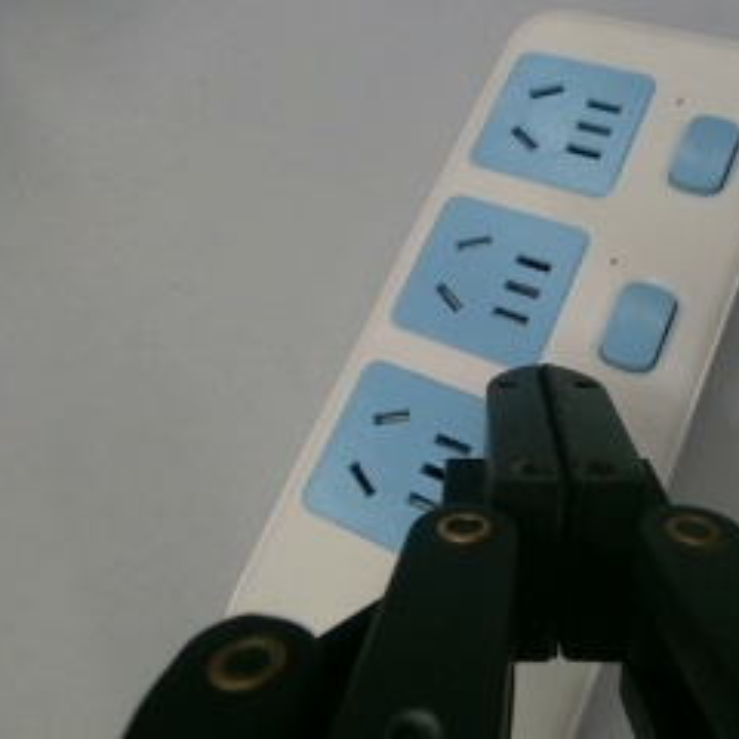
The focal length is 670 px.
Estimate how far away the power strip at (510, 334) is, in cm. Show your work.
Real size ≈ 6.9 cm
Edges: (391, 275), (685, 422)
Apparent size = √((685 − 391)² + (422 − 275)²) = 329 px
Depth = focal length × real size / apparent size = 670 × 6.9 / 329 = 14.1 cm
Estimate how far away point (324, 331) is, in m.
0.181
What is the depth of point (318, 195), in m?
0.196
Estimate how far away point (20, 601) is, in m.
0.175
